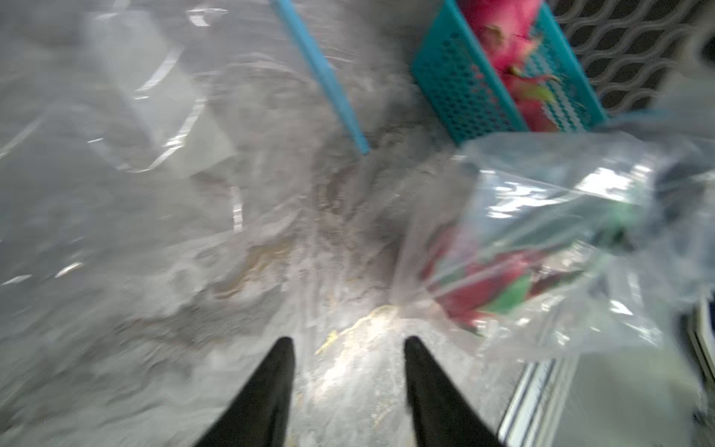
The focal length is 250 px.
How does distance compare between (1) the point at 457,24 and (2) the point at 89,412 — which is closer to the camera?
(2) the point at 89,412

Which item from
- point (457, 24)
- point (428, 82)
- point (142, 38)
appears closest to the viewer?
point (142, 38)

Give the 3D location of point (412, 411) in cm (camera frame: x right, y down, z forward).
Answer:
(2.1, 6.6, 8.8)

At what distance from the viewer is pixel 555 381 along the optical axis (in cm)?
38.1

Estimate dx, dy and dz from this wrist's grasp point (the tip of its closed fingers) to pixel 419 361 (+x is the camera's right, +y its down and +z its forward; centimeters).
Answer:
(2.1, -0.6, -1.7)

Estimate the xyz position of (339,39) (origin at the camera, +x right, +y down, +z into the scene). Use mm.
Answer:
(-16, -203, 317)

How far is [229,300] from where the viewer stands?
0.684 feet

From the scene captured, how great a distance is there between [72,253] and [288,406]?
0.191 meters

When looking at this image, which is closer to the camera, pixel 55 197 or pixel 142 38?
pixel 55 197

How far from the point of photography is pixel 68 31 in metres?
0.193

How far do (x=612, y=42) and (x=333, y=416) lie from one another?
2.863 ft

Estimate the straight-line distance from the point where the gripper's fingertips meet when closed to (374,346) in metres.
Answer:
0.184

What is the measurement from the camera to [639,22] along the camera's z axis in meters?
0.522

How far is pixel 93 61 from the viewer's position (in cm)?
19.7

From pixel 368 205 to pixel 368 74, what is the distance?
167mm

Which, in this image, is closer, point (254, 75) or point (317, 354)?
point (317, 354)

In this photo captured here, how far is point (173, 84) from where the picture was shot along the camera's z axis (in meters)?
0.220

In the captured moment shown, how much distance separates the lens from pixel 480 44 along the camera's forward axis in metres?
0.274

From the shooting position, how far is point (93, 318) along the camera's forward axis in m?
0.171

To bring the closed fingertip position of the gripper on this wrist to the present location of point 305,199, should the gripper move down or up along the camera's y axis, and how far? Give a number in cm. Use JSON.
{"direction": "up", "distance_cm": 6.2}

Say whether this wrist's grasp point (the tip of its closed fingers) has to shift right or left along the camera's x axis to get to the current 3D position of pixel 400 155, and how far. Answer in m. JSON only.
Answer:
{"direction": "right", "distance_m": 0.063}

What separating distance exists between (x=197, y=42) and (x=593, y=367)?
2.372 ft

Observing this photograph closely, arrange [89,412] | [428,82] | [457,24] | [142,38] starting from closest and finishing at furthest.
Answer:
[89,412] → [142,38] → [457,24] → [428,82]

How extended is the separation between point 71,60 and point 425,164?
1.165 feet

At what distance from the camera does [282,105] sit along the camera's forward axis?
26.3 cm

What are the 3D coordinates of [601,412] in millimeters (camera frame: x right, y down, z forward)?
(415, 314, 417)
